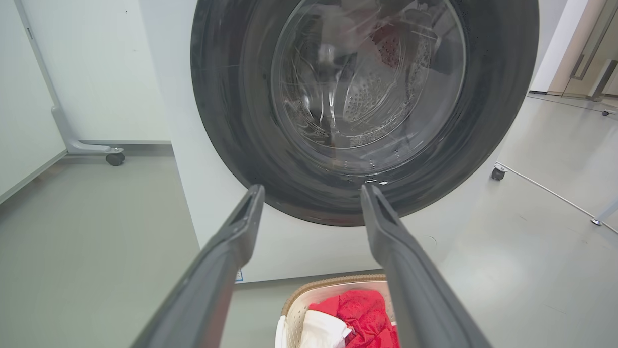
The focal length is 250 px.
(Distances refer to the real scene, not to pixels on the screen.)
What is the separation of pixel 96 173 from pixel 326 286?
3.653 ft

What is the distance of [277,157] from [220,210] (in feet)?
0.548

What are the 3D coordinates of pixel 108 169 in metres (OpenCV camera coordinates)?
(-0.866, -0.019, 1.041)

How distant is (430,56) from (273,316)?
0.595 metres

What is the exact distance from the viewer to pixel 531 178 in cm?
118.9

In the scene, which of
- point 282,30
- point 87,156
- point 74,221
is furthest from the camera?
point 87,156

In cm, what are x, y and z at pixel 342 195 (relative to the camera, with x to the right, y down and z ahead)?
(6.1, 4.0, 44.1)

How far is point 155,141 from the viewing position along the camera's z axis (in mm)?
1210

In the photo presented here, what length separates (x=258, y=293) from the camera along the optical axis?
59.3 centimetres

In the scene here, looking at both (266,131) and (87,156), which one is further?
(87,156)

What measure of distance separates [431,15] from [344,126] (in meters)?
0.200

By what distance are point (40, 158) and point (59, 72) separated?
14.54 inches

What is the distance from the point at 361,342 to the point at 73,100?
4.784 feet

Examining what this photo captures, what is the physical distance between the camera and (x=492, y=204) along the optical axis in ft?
3.230

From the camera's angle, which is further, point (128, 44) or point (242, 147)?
point (128, 44)

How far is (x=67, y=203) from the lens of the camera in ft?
2.722

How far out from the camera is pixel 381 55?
0.386 meters

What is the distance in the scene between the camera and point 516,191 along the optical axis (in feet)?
3.589

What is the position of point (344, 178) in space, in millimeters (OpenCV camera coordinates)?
(65, 9, 442)

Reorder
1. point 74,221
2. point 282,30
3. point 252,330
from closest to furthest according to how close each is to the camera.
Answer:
point 282,30 → point 252,330 → point 74,221

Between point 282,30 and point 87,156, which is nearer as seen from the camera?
point 282,30

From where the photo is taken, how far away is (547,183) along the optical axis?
3.802ft

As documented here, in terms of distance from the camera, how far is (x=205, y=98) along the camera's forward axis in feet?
1.126
